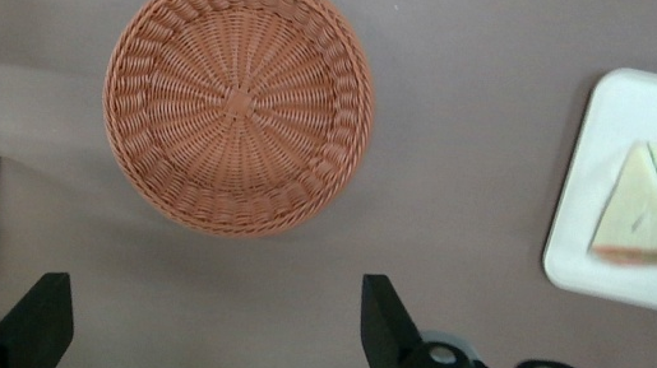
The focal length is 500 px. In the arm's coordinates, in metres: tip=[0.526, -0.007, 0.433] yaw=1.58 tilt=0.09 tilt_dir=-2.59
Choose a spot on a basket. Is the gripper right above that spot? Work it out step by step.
Basket: at (237, 88)
Going straight down, the gripper lands at: (262, 138)
Gap right in the image ≈ -0.027 m
Gap up in the image ≈ 0.058 m
Image right, in the arm's axes = (cos(yaw), sin(yaw)) = (cos(1.58), sin(1.58)) = (-0.009, 1.000)
Image up, in the arm's axes = (-sin(yaw), cos(yaw)) = (-1.000, -0.009)
Move = gap right · image right + gap up · image up = -0.027 · (-0.009, 1.000) + 0.058 · (-1.000, -0.009) = (-0.058, -0.028) m
New position = tip + move = (0.526, -0.007) + (-0.058, -0.028) = (0.468, -0.035) m
Length of the move = √((-0.058)² + (-0.028)²) = 0.064 m
Lined up (within 0.02 m)? 0.064 ≥ 0.02, so no
